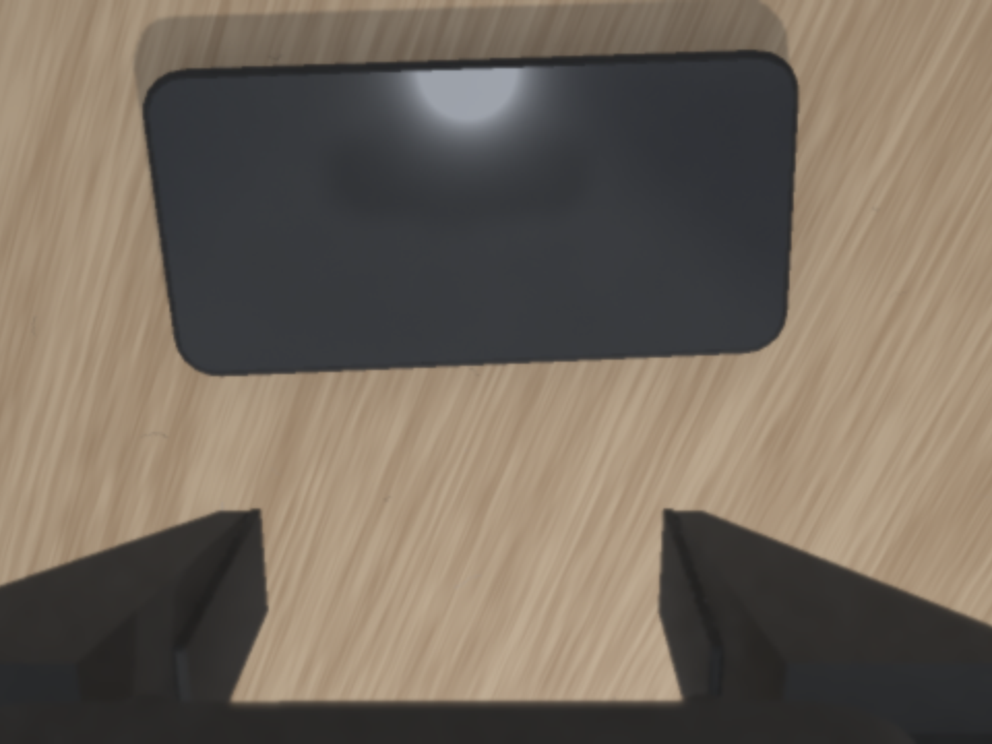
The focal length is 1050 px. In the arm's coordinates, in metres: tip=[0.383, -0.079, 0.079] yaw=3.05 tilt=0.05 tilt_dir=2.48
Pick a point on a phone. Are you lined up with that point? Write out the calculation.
Phone: pixel (474, 209)
Spot straight below the gripper: (463, 284)
Error right in the picture ≈ 0.003 m
Error up in the picture ≈ 0.017 m
Picture right, in the arm's axes = (cos(yaw), sin(yaw)) = (cos(3.05), sin(3.05)) = (-0.996, 0.091)
Picture up, in the arm's axes = (-sin(yaw), cos(yaw)) = (-0.091, -0.996)
Move = error right × picture right + error up × picture up = 0.003 × (-0.996, 0.091) + 0.017 × (-0.091, -0.996) = (-0.005, -0.017) m
Goal = tip + move = (0.383, -0.079) + (-0.005, -0.017) = (0.378, -0.096) m
Length of the move = √((-0.005)² + (-0.017)²) = 0.018 m
Lined up (within 0.02 m)? 0.018 < 0.02, so yes
